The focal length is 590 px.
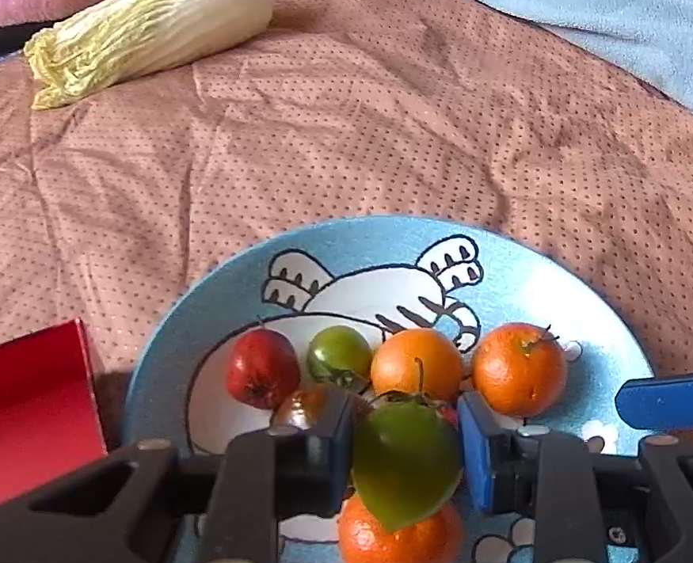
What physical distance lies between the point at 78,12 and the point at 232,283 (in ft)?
1.249

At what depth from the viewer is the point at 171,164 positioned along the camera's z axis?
34.6 centimetres

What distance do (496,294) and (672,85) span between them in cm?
24.2

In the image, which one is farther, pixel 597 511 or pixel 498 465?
pixel 498 465

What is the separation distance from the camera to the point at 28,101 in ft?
1.370

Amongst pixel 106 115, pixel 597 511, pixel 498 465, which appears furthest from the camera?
pixel 106 115

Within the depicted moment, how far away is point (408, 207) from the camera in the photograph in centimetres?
30.4

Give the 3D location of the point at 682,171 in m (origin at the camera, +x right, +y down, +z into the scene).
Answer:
(0.211, -0.069, 0.325)

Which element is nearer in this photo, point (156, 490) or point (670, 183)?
point (156, 490)

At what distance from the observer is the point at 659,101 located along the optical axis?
1.275 feet

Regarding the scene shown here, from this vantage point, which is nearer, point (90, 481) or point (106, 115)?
point (90, 481)

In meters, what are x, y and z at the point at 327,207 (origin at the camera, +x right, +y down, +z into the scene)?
(-0.010, -0.039, 0.312)

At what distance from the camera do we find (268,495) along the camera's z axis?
82mm

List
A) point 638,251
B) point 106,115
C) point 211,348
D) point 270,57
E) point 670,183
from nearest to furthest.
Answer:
point 211,348 → point 638,251 → point 670,183 → point 106,115 → point 270,57

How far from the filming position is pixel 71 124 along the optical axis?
388 mm

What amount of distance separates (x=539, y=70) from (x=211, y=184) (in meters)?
0.269

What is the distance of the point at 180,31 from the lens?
1.355 feet

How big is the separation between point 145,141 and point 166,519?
1.058 feet

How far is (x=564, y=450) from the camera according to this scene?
9.6 cm

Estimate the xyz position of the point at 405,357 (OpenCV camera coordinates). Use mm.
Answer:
(22, 29, 220)

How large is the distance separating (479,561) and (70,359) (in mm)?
183

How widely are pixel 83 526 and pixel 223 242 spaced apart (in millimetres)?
243

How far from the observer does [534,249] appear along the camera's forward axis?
278 millimetres
